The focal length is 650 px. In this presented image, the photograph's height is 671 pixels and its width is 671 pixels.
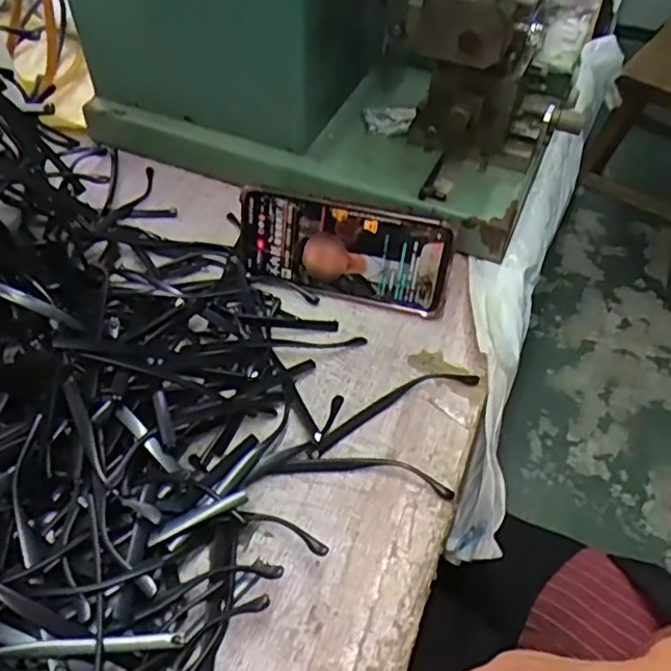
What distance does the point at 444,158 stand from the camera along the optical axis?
22.70 inches

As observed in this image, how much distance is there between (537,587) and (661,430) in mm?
963

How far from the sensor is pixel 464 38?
461mm

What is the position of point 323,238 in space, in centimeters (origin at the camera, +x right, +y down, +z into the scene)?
(-0.9, -7.4, 49.1)

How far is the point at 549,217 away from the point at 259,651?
0.463 m

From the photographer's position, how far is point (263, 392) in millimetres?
452

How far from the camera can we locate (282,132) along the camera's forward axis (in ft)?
1.868

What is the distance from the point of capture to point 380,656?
35.5 cm

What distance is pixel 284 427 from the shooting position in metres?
0.448

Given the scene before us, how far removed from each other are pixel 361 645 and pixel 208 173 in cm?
43.6

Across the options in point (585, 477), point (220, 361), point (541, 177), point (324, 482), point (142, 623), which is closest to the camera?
point (142, 623)

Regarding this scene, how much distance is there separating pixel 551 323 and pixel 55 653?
133.6 centimetres

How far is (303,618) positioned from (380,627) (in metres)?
0.044

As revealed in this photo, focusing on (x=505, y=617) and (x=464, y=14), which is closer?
(x=464, y=14)

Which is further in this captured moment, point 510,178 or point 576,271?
point 576,271

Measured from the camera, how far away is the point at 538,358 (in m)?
1.419

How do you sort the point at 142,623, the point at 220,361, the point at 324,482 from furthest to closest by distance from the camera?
the point at 220,361, the point at 324,482, the point at 142,623

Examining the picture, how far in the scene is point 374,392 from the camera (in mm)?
467

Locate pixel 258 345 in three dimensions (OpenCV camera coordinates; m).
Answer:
(-0.057, 0.007, 0.480)

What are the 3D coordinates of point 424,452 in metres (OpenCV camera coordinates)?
(0.060, 0.079, 0.436)

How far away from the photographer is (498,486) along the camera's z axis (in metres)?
0.407

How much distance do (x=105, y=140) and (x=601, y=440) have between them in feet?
3.623

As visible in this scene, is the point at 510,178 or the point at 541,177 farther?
the point at 541,177
